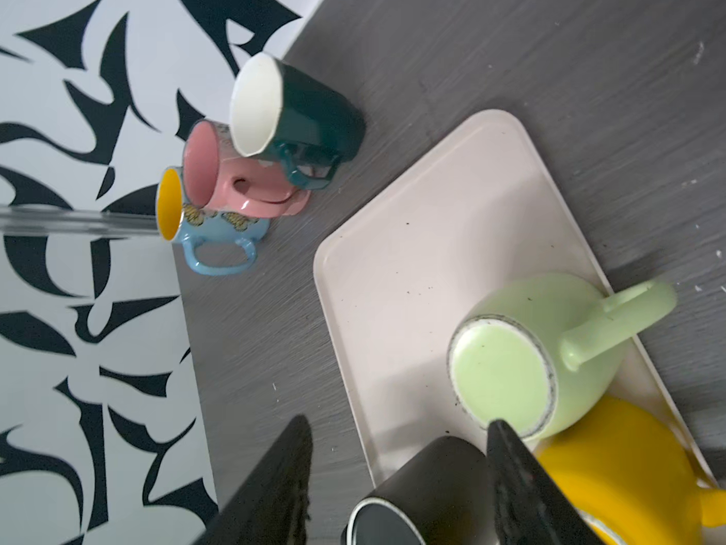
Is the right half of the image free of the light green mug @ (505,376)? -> no
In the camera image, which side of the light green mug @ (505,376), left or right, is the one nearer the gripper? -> left
